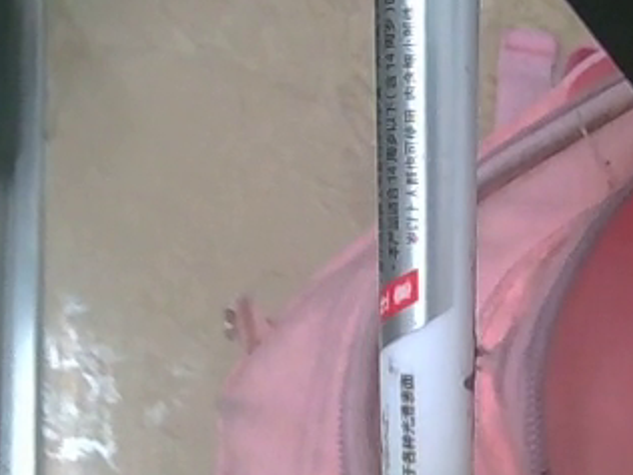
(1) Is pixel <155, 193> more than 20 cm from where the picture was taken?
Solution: Yes.
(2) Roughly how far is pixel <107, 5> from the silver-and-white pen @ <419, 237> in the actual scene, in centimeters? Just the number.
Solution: 33.6
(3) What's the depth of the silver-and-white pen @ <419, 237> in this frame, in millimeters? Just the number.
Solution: 78
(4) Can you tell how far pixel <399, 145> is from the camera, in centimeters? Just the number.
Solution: 7.7
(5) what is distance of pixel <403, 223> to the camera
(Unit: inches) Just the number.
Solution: 3.1
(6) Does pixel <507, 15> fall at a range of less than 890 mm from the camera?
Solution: Yes.
